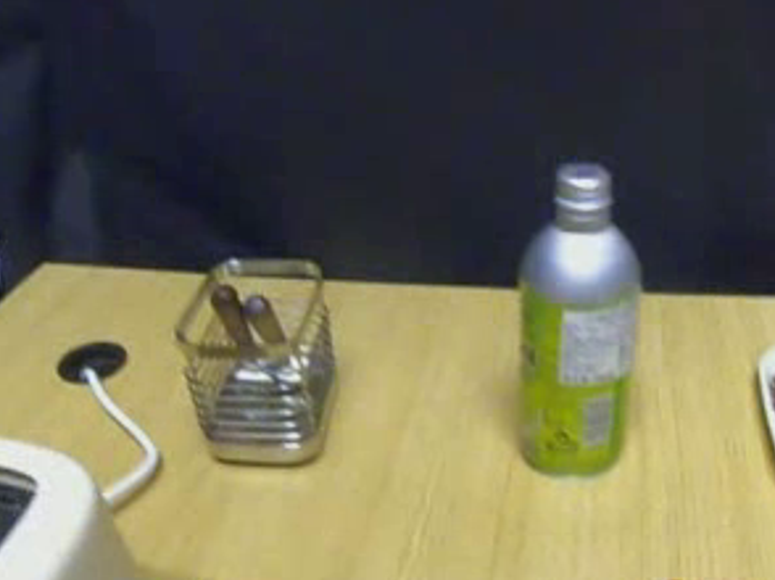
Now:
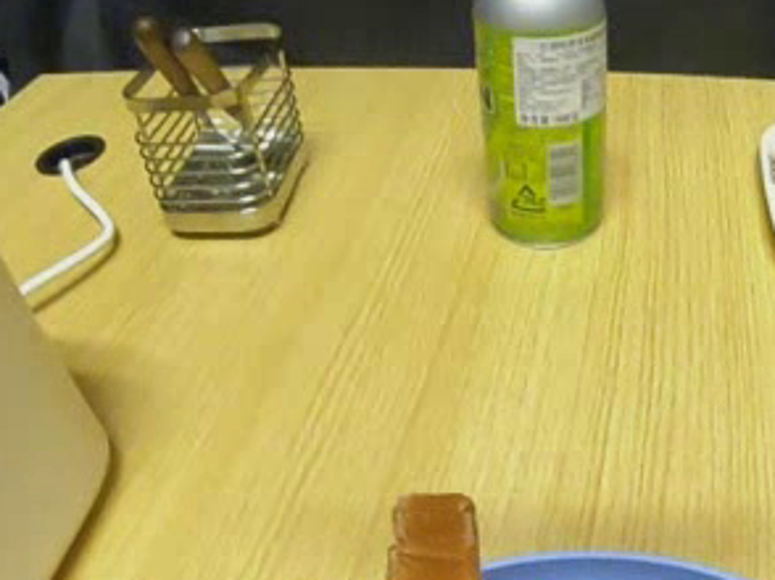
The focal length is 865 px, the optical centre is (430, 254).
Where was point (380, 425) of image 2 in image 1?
out of view
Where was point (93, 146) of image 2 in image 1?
[114, 354]
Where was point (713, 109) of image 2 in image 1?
[709, 331]
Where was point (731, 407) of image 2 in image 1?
out of view
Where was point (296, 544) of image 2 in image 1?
out of view
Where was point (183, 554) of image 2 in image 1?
out of view
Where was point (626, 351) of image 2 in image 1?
[656, 575]
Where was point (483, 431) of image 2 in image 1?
out of view
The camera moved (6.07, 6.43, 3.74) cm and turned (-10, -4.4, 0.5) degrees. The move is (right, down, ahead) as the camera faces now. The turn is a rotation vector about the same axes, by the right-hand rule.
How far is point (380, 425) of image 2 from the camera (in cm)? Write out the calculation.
In image 1: out of view, so can't triangulate
Depth by eye ~ 36.1 cm
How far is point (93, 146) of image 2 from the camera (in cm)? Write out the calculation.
In image 1: (114, 354)
Lens distortion: too large to triangulate
Depth by eye ~ 59.7 cm
